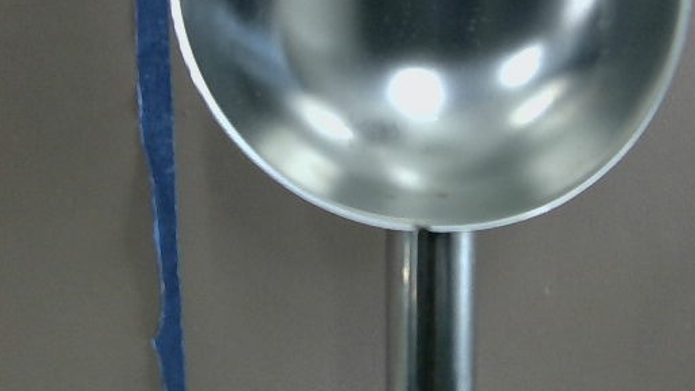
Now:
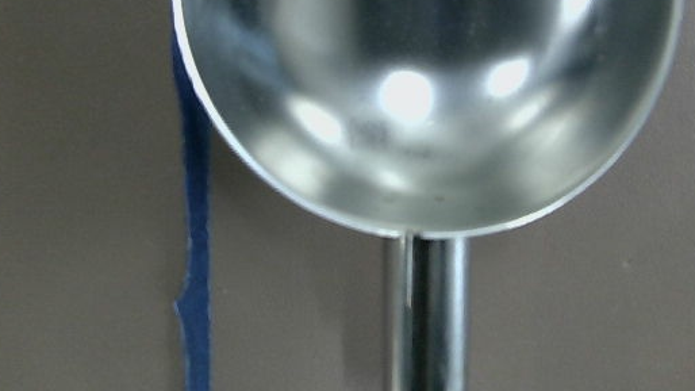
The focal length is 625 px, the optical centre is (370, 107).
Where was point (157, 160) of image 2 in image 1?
[131, 216]
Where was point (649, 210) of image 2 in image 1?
[566, 240]
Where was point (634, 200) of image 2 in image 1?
[552, 232]
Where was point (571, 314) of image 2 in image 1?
[503, 335]
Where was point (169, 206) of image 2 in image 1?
[144, 256]
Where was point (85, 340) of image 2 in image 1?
[76, 376]
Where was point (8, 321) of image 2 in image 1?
[9, 362]
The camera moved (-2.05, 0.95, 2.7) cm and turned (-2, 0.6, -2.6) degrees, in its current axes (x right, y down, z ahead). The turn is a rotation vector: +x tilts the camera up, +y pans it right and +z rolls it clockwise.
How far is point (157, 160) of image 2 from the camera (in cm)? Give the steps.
In image 1: (131, 216)
Lens distortion: small
With the camera's turn undone = (131, 216) rotated by (2, -0.6, 2.6) degrees = (121, 183)
Shift in x = 121 - 157 = -36 px
Pixels from centre = 121 - 370 = -249 px
Depth = (focal length * move right - pixels from centre * move ahead) / shift = (625 * (-2.05) - (-249) * 2.7) / (-36) = (-1281.25 - (-672.3)) / (-36) = -608.95 / (-36) = 16.9 cm
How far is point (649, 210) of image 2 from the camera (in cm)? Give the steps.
In image 1: (566, 240)
Lens distortion: small
With the camera's turn undone = (566, 240) rotated by (2, -0.6, 2.6) degrees = (552, 225)
Shift in x = 552 - 649 = -97 px
Pixels from centre = 552 - 370 = 182 px
Depth = (focal length * move right - pixels from centre * move ahead) / shift = (625 * (-2.05) - 182 * 2.7) / (-97) = (-1281.25 - 491.4) / (-97) = -1772.65 / (-97) = 18.3 cm
